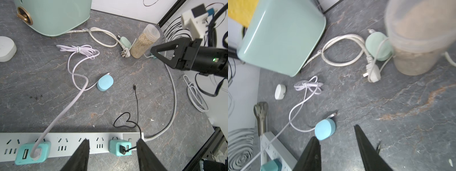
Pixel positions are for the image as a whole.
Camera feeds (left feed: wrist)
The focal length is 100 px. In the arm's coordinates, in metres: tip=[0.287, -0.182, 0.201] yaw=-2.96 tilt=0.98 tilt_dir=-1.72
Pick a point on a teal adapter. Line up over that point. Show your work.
Teal adapter: at (118, 147)
Spot straight below the gripper: (80, 137)
Gap right in the image ≈ 0.071 m
Gap up in the image ≈ -0.017 m
Image right, in the arm's axes = (cos(yaw), sin(yaw)) = (cos(-2.96), sin(-2.96)) = (-0.984, -0.181)
Image up, in the arm's axes = (-sin(yaw), cos(yaw)) = (0.181, -0.984)
Move = gap right · image right + gap up · image up = 0.071 · (-0.984, -0.181) + (-0.017) · (0.181, -0.984) = (-0.073, 0.004) m
Target = tip + move = (0.287, -0.182) + (-0.073, 0.004) = (0.214, -0.178) m
Length of the move = √((-0.073)² + 0.004²) = 0.073 m
Lined up to begin with (within 0.02 m)? 0.073 ≥ 0.02, so no
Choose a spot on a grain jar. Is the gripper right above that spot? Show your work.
Grain jar: at (144, 42)
Spot straight below the gripper: (80, 137)
Gap right in the image ≈ 0.193 m
Gap up in the image ≈ 0.321 m
Image right, in the arm's axes = (cos(yaw), sin(yaw)) = (cos(-2.96), sin(-2.96)) = (-0.984, -0.181)
Image up, in the arm's axes = (-sin(yaw), cos(yaw)) = (0.181, -0.984)
Move = gap right · image right + gap up · image up = 0.193 · (-0.984, -0.181) + 0.321 · (0.181, -0.984) = (-0.132, -0.351) m
Target = tip + move = (0.287, -0.182) + (-0.132, -0.351) = (0.155, -0.533) m
Length of the move = √((-0.132)² + (-0.351)²) = 0.375 m
Lined up (within 0.02 m)? 0.375 ≥ 0.02, so no
